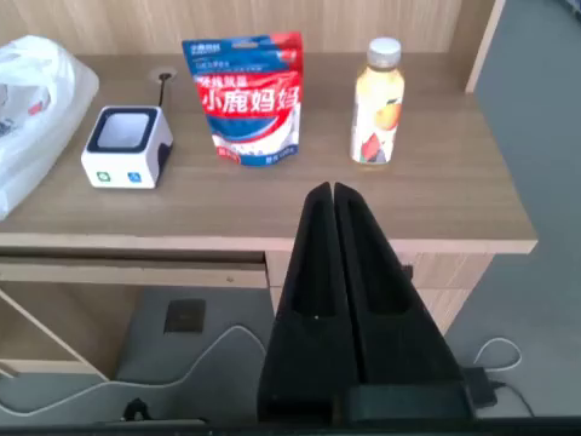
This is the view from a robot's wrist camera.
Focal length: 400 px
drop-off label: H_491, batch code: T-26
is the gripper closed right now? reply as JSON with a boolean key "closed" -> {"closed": true}
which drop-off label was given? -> H_491
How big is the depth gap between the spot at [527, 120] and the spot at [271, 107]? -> 116.3 cm
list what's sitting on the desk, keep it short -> clear plastic bag, white boxy device, red and blue pouch, bottle
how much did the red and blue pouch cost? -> Can't tell the pouch's price from a photo.
